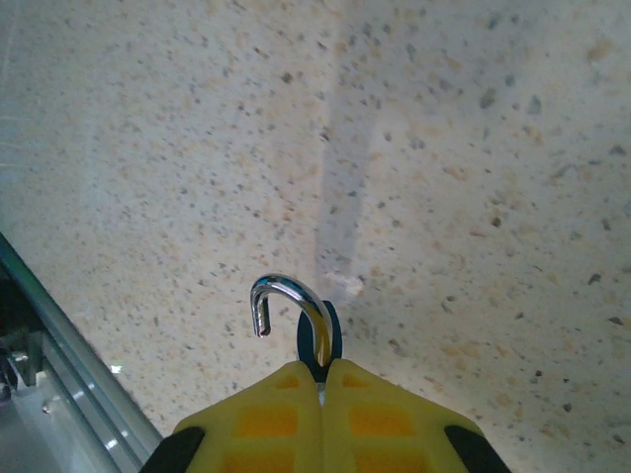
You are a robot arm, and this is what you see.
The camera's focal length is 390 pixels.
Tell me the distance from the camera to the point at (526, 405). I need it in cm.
8.9 cm

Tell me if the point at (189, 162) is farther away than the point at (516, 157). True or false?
True

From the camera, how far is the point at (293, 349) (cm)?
13.5 cm

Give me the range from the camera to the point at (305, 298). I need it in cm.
9.7 cm

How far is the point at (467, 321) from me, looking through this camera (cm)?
9.5 cm

